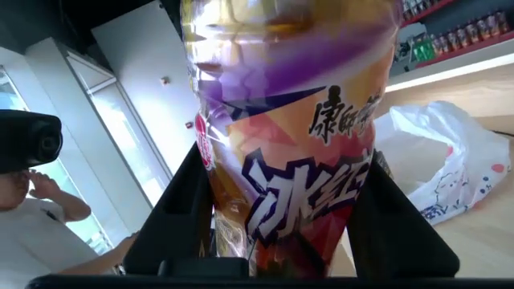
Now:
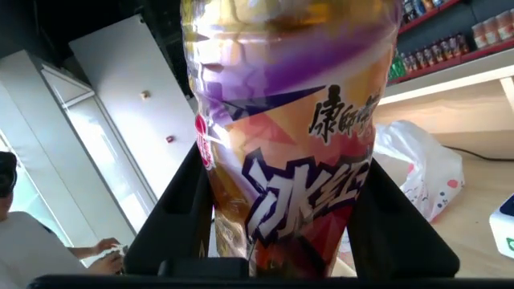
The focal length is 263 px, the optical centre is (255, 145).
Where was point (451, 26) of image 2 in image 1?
[490, 3]
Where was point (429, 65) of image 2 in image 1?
[462, 46]
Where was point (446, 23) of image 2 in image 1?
[484, 0]
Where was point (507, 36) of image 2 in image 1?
out of view
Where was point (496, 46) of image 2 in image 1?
out of view
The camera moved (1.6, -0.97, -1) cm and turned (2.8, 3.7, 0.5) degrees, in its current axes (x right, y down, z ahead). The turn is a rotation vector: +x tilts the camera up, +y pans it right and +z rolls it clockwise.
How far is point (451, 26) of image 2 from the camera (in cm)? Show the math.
Match in image 1: (490, 3)
Lens distortion: small
Corrected for the turn = (490, 3) rotated by (-2.8, -3.7, -0.5) degrees = (455, 24)
Disparity in x = 455 - 451 = 4 px, too small to triangulate
Depth by eye ~ 199.3 cm
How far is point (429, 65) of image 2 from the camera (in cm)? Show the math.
Match in image 1: (462, 46)
Lens distortion: small
Corrected for the turn = (462, 46) rotated by (-2.8, -3.7, -0.5) degrees = (432, 63)
Disparity in x = 432 - 429 = 3 px, too small to triangulate
Depth by eye ~ 206.4 cm
